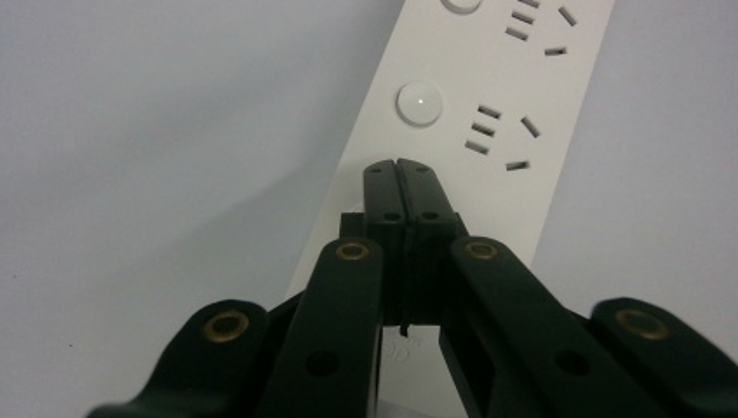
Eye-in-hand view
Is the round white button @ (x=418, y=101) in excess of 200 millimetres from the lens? No.
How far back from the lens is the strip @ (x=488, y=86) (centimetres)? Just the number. 12.4
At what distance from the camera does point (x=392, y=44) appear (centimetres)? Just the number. 12.4
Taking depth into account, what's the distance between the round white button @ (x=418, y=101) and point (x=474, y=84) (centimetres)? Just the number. 2.0
